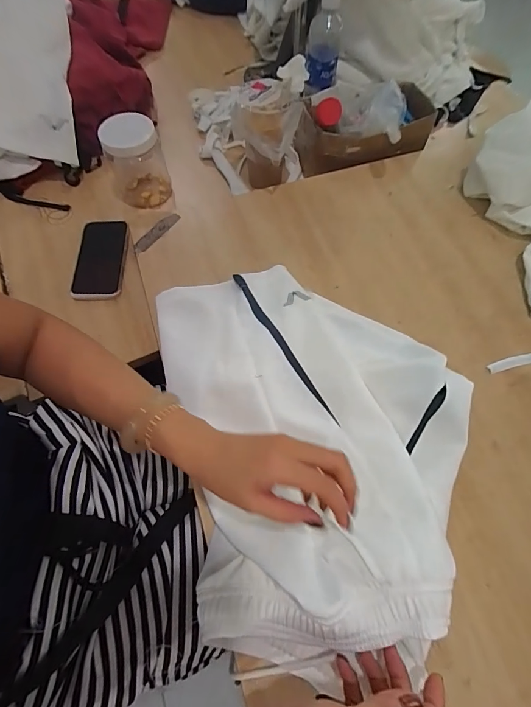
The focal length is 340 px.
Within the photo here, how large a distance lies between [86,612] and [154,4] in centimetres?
131.3

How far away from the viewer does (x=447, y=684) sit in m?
0.333

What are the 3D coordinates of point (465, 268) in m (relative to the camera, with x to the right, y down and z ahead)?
(0.321, -0.136, 0.551)

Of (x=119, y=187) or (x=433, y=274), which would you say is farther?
(x=119, y=187)

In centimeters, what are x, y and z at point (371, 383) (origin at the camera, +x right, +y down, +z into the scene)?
(13.6, 3.8, 44.0)

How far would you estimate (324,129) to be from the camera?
605mm

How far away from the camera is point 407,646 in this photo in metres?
0.310

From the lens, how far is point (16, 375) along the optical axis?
36.1 cm

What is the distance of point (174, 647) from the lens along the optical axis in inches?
15.58

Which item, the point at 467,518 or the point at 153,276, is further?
the point at 153,276

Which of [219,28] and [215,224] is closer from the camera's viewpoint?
[215,224]

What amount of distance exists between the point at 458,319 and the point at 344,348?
0.193 meters

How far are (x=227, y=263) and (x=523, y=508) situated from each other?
0.517 meters

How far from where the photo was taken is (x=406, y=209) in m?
0.609

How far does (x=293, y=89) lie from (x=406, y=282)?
1.174ft

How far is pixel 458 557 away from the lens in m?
0.379

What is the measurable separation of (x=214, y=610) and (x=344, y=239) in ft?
1.717

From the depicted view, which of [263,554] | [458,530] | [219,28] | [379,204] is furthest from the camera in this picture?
[219,28]

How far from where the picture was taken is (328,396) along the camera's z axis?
1.453 ft

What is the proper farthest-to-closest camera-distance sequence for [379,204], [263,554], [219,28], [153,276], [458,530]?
[219,28] → [379,204] → [153,276] → [458,530] → [263,554]

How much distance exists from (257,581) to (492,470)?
0.309m

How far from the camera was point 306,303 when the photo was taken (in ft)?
1.638

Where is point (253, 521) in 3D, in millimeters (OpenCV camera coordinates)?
(-13, 175, 356)
